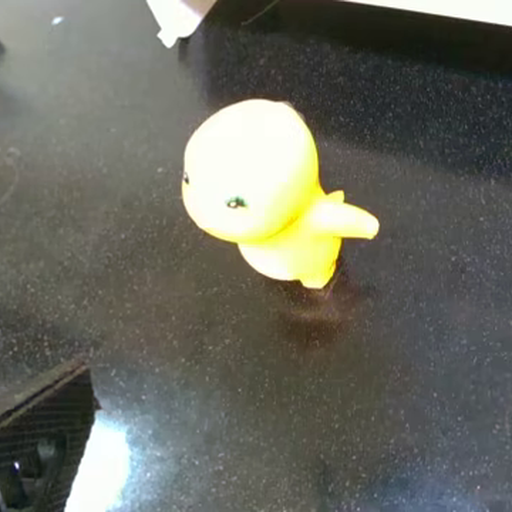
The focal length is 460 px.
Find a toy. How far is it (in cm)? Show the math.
Pixel: (260, 205)
Endpoints: (227, 240), (316, 152)
Size in the image = sqrt((316 - 227)^2 + (240 - 152)^2) = 125 px
Real size: about 5.8 cm
Depth = focal length * real size / size in the image = 460 * 5.8 / 125 = 21.3 cm
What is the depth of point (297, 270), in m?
0.27
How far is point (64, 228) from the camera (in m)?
0.38
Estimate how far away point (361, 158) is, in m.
0.34
